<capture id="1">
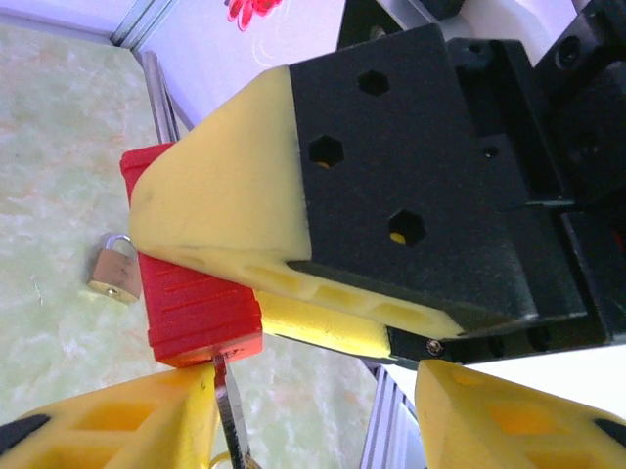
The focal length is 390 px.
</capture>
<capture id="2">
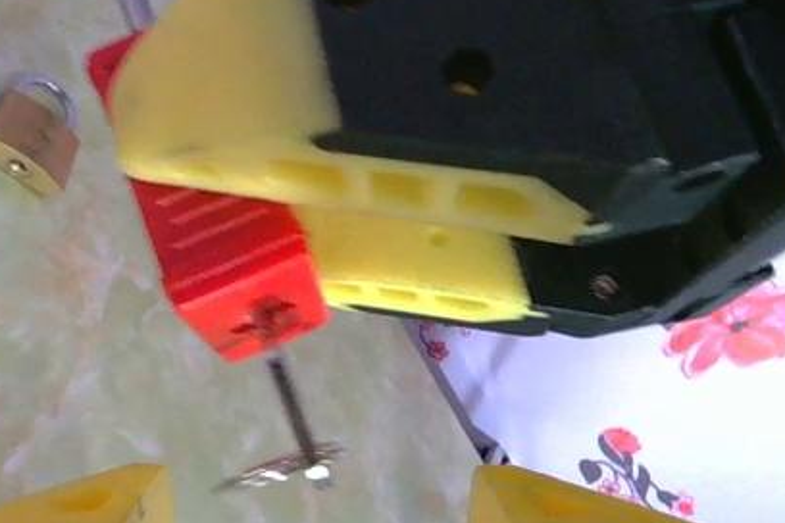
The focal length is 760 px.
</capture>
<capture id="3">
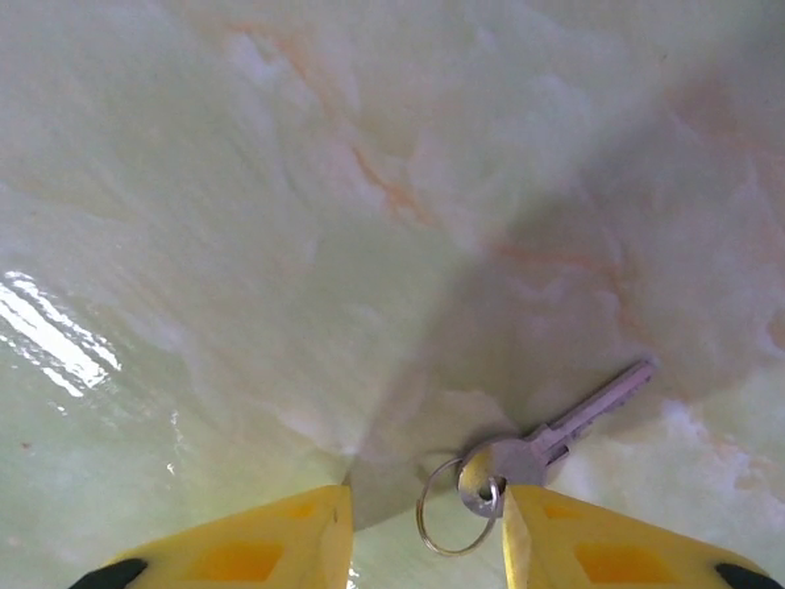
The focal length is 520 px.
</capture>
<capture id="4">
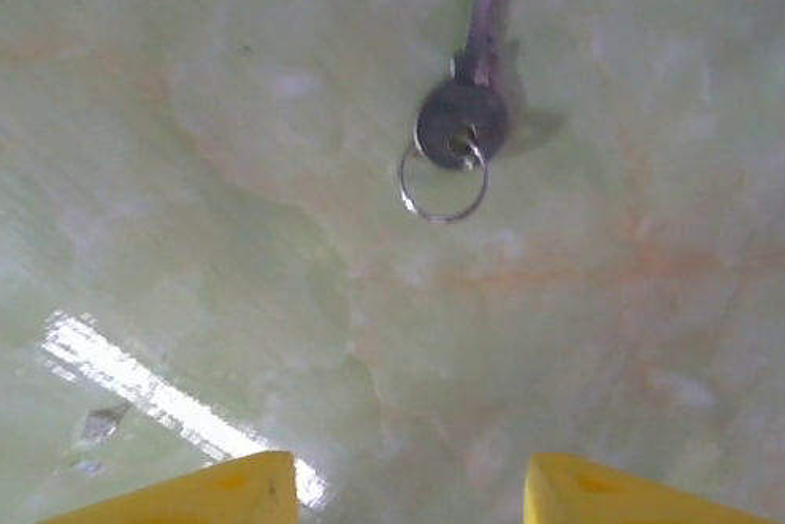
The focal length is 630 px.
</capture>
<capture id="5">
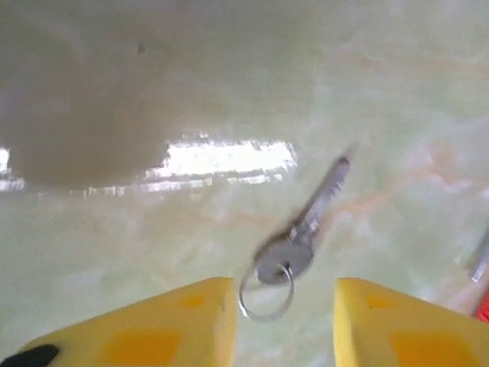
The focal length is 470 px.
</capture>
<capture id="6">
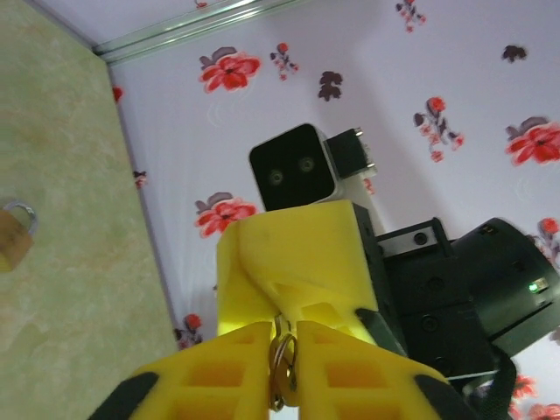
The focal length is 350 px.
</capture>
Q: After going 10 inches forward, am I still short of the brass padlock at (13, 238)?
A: no
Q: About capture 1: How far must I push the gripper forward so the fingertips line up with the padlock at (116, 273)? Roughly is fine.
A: approx. 9 inches
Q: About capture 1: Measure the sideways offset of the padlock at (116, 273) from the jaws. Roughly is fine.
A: left: 8 inches
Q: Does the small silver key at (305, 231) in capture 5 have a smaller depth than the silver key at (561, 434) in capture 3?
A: no
